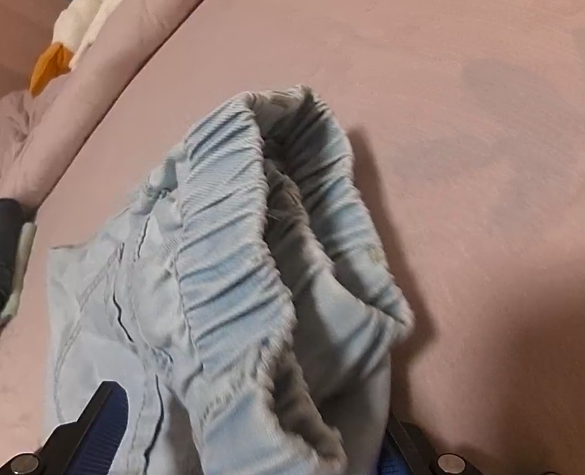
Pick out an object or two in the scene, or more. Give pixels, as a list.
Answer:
- elastic waistband [240,283]

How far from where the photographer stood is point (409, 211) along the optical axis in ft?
0.372

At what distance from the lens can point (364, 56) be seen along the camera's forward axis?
159mm

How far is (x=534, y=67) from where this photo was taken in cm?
10.1

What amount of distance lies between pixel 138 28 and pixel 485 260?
516 millimetres

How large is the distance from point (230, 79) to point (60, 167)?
0.457 metres

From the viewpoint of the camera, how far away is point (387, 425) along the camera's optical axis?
3.29 inches

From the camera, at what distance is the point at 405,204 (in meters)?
0.116

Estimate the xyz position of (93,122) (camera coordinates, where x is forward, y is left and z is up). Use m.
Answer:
(0.517, 0.294, 0.184)

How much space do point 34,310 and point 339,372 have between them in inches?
17.24

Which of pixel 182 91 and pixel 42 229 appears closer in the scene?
pixel 182 91

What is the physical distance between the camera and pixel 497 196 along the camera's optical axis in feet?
0.312

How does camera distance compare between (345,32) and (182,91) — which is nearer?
(345,32)

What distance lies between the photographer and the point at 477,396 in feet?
0.261

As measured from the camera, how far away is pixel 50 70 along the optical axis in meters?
0.623

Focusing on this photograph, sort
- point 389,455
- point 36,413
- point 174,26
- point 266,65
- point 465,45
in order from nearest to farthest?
point 389,455 < point 465,45 < point 266,65 < point 36,413 < point 174,26

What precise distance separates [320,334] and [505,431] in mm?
51

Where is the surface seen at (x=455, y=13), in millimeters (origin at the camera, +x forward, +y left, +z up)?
(133, -71, 95)
